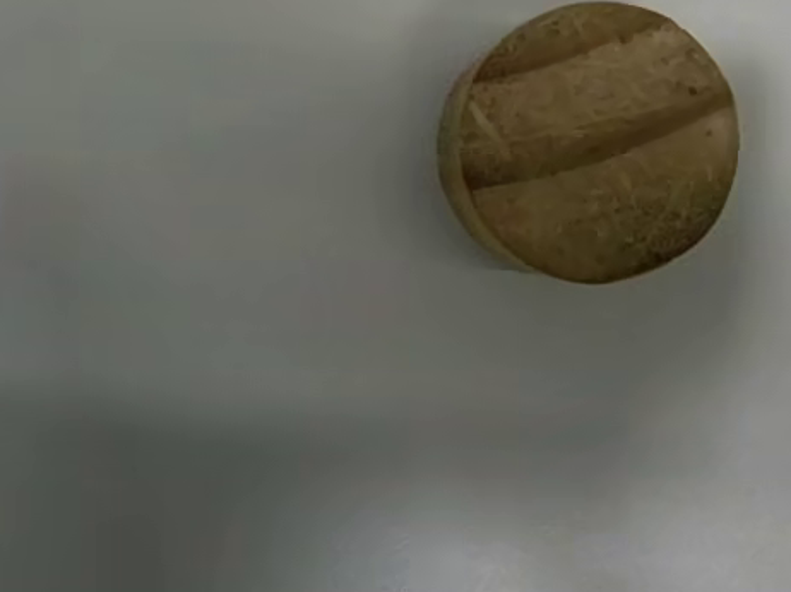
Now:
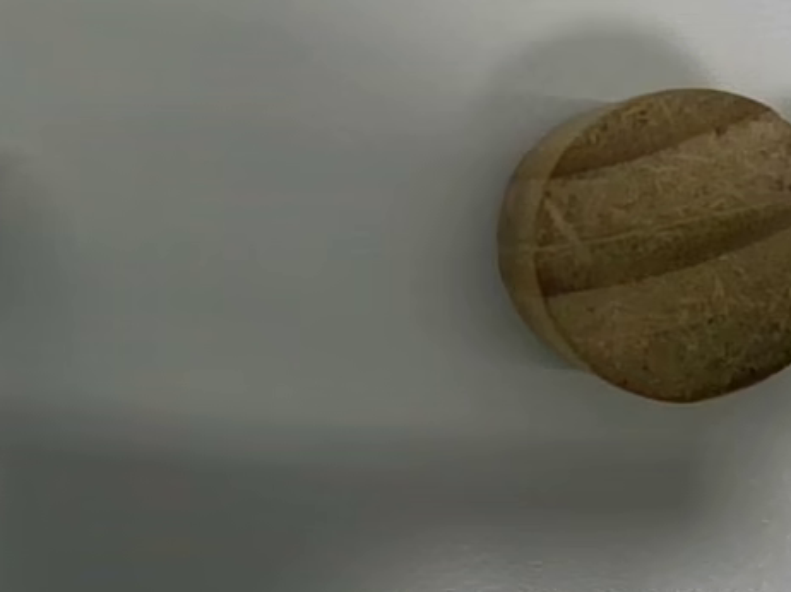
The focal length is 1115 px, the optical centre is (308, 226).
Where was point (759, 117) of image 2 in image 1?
[660, 27]
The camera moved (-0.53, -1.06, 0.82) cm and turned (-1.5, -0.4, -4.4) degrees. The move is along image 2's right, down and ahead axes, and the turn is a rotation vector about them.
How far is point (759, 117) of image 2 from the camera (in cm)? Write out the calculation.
Same point in image 1: (660, 27)
Lens distortion: small
Without the rotation = (660, 27) rotated by (1.5, 0.4, 4.4) degrees = (686, 24)
Parallax in y = 24 - 117 = -93 px
Pixels from centre = 24 - 226 = -202 px
Depth = (focal length × move down - pixels from centre × move ahead) / parallax = (1115 × (-1.06) - (-202) × 0.82) / (-93) = (-1181.9 - (-165.64)) / (-93) = -1016.26 / (-93) = 10.9 cm
